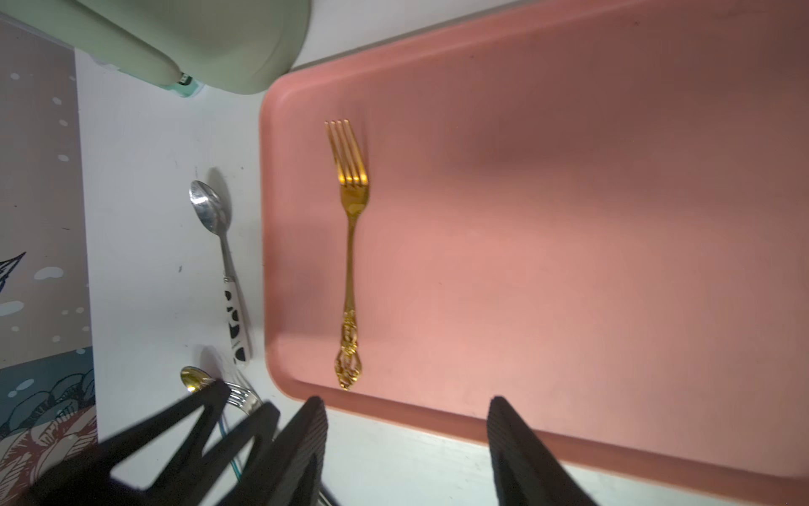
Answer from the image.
For the fingertips to be even with the pink tray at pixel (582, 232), the arm must advance 105 mm.
The horizontal and vertical correction to target the pink tray is 112 mm right and 16 mm up.
